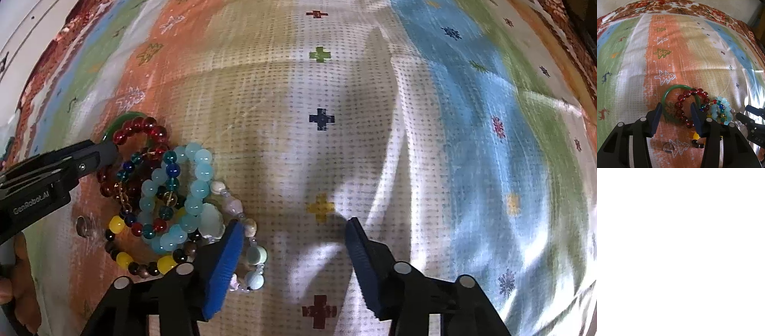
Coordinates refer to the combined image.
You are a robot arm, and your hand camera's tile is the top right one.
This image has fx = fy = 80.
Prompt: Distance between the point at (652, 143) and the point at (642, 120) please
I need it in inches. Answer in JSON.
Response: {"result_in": 2.7}

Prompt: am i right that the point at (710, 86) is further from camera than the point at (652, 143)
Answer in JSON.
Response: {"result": true}

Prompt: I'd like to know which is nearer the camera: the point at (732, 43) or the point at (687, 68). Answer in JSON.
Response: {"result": "point at (687, 68)"}

